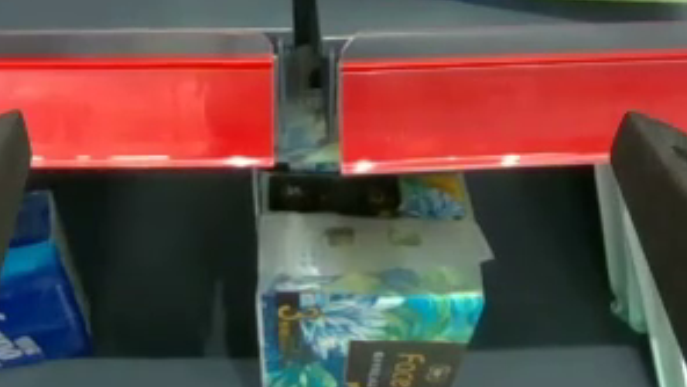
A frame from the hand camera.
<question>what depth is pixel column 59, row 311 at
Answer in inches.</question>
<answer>23in</answer>
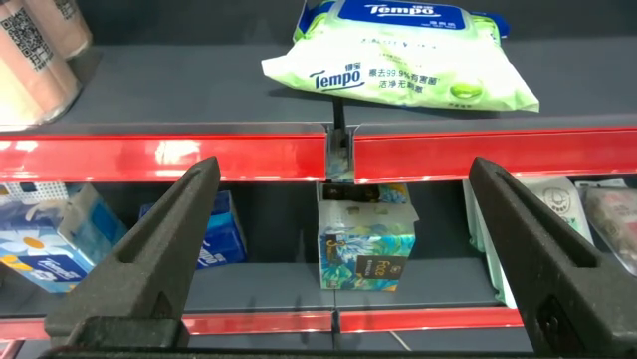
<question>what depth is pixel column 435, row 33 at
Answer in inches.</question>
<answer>9in</answer>
